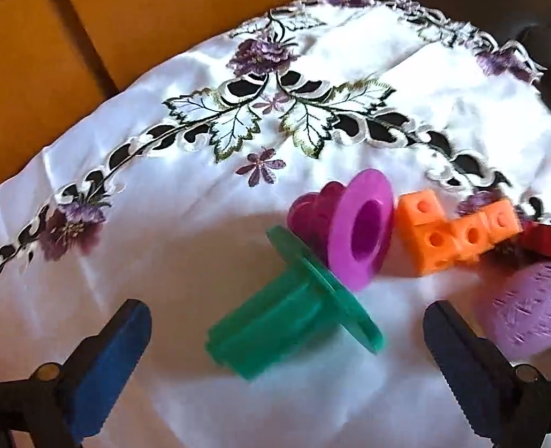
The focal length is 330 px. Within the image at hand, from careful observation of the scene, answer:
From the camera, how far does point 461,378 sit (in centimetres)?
7.6

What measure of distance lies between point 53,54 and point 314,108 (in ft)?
0.87

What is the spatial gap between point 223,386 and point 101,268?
4.03 inches

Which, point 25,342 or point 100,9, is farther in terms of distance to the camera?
point 100,9

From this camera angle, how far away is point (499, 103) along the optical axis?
20.4cm

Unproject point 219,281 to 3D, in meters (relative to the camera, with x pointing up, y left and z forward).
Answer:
(-0.030, 0.029, 0.169)

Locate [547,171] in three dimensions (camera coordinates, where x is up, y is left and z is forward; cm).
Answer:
(3.4, -18.8, 16.8)

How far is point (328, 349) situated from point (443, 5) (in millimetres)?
392

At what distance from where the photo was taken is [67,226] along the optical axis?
200 mm

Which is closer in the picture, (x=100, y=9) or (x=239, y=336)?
(x=239, y=336)

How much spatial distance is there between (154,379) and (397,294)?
0.422 ft

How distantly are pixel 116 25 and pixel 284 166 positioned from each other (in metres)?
0.25

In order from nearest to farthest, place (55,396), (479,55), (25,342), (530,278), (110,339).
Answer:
(55,396) < (110,339) < (530,278) < (25,342) < (479,55)

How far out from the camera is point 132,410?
136mm

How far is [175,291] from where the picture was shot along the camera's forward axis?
16.8 cm

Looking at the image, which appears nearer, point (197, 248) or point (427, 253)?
point (427, 253)

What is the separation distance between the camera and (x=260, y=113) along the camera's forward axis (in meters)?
0.23

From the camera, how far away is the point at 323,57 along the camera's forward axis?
9.85 inches

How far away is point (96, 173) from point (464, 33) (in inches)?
14.46

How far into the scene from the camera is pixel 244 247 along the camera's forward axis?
7.00 inches

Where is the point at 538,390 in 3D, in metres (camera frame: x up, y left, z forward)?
(-0.042, -0.063, 0.053)

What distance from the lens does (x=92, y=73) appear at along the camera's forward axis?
28.6 centimetres

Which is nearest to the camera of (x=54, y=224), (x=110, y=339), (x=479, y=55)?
(x=110, y=339)
